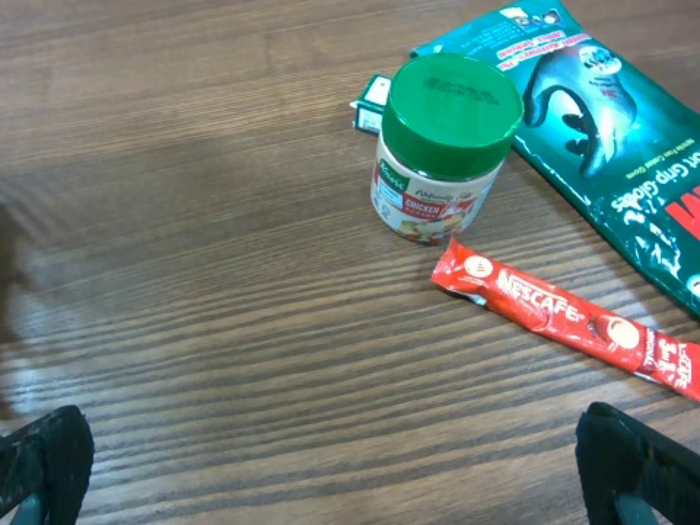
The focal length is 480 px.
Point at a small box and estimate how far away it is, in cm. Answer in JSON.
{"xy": [369, 104], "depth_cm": 30.7}
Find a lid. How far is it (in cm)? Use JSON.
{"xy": [454, 111], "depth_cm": 22.3}
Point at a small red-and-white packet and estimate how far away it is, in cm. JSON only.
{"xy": [537, 305], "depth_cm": 25.3}
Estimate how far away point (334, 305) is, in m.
0.262
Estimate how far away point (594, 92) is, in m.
0.329
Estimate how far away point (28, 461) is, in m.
0.076
